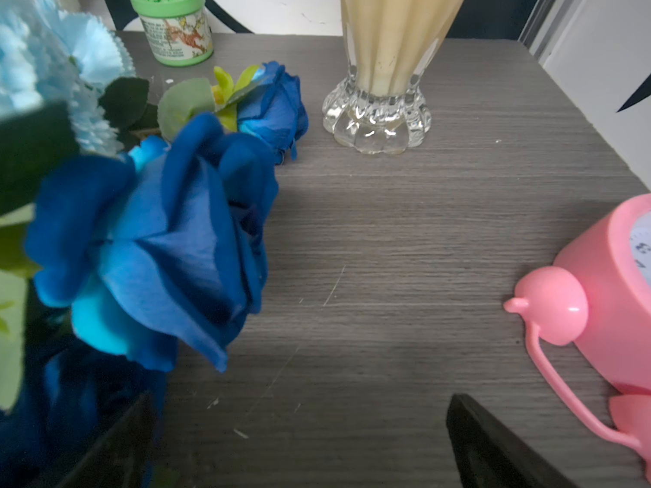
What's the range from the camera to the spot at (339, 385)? 138 mm
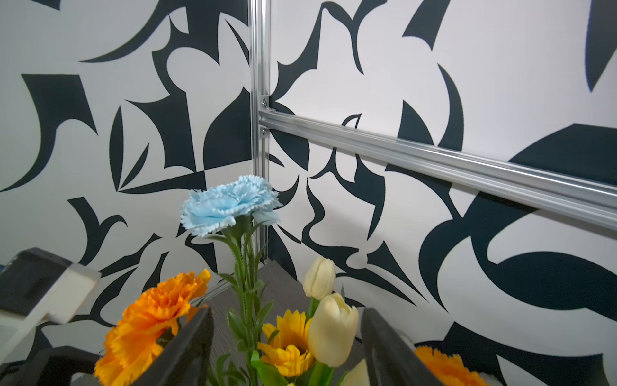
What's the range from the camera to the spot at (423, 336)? 390 mm
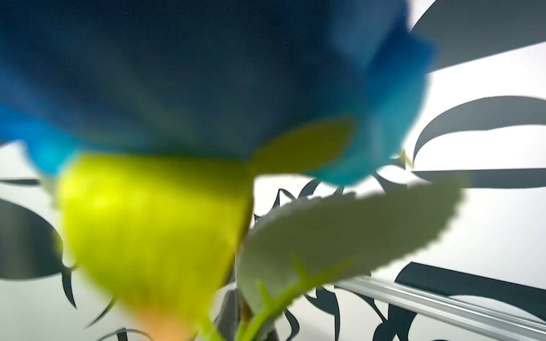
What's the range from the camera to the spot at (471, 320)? 423 mm
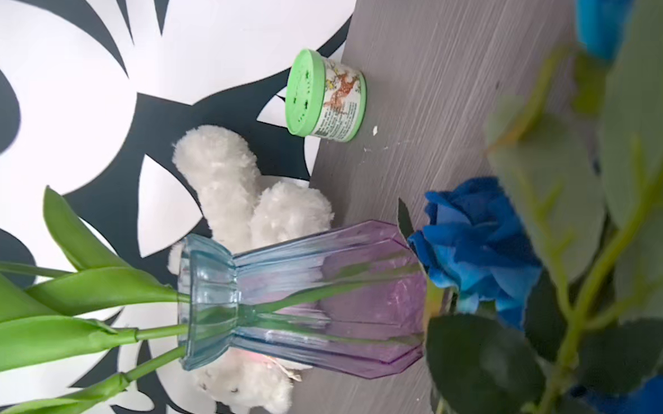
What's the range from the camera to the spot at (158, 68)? 393 mm
